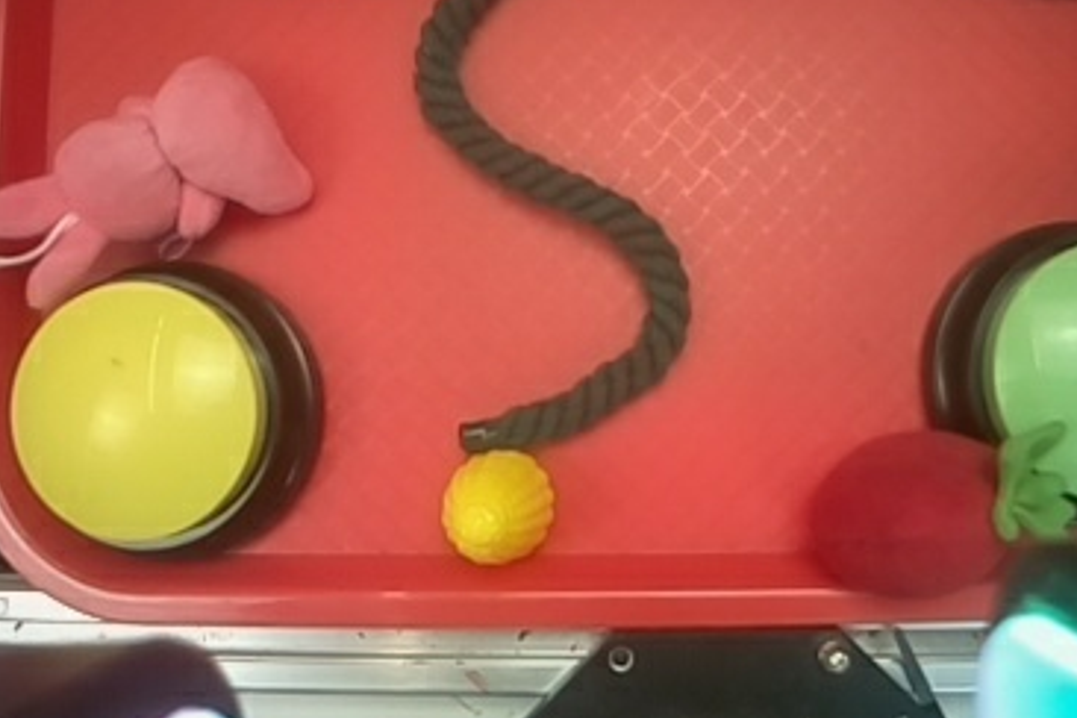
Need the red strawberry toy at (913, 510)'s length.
2.7 inches.
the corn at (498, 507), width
1.2 inches.
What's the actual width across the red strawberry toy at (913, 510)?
1.7 inches.
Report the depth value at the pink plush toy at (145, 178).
10.0 inches.
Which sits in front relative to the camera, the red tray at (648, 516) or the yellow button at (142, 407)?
The yellow button.
